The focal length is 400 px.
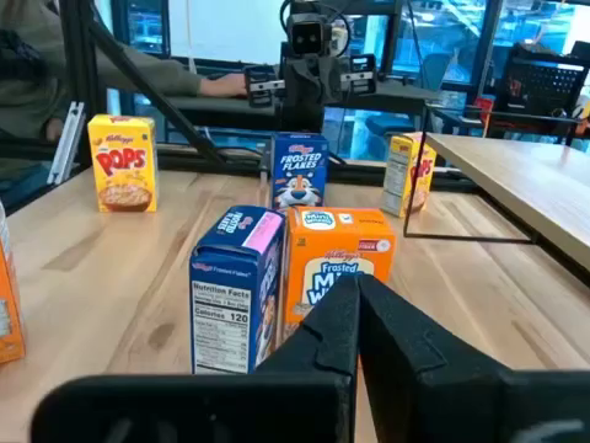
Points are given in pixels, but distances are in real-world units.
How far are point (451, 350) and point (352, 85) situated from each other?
544mm

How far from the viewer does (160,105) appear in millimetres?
710

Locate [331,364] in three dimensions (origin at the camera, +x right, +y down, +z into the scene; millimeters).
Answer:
(6, 22, 60)

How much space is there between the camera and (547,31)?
10.802 feet

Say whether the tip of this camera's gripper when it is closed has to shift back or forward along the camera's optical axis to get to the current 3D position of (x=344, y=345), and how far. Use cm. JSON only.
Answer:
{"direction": "back", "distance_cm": 4.2}

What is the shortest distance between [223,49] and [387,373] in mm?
3380

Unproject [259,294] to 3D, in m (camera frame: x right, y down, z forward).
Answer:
(-0.021, 0.044, 0.244)

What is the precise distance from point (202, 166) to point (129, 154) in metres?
0.23

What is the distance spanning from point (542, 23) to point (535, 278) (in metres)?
3.79

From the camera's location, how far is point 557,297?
1.443 ft

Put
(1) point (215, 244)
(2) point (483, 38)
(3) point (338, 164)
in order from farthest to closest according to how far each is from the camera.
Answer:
(2) point (483, 38) → (3) point (338, 164) → (1) point (215, 244)

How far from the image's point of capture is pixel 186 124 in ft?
2.39

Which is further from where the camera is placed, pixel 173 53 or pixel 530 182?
pixel 173 53

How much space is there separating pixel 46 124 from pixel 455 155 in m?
0.80

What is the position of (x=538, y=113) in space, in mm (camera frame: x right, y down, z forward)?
(1397, -616, 2173)

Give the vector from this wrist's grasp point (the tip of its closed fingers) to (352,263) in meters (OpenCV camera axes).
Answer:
(0.023, 0.011, 0.173)

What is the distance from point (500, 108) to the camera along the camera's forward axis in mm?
2162

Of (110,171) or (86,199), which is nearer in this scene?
(110,171)

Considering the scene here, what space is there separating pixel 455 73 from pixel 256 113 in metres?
2.97

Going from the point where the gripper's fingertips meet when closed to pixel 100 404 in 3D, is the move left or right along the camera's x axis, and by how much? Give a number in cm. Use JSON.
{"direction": "left", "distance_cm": 3.6}

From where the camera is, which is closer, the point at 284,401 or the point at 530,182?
the point at 284,401

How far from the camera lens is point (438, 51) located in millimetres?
3374

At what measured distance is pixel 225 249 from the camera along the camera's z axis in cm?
23.2

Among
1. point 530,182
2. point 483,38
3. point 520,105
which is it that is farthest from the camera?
point 483,38

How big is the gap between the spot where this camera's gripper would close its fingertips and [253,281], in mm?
133

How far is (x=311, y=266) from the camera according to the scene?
279 millimetres

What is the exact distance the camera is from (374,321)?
0.261ft
